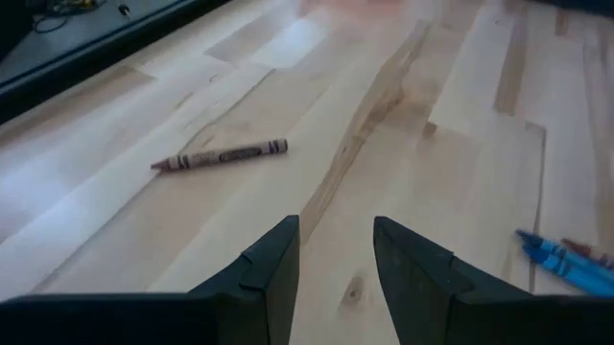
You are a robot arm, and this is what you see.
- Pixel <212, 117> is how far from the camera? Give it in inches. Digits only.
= 9.6
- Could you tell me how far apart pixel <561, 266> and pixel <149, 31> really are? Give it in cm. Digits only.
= 37.9
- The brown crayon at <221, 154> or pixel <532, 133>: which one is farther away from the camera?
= pixel <532, 133>
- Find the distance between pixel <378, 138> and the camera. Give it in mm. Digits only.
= 235
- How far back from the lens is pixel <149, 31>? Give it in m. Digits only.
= 0.305
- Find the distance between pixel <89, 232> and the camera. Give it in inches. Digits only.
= 7.0
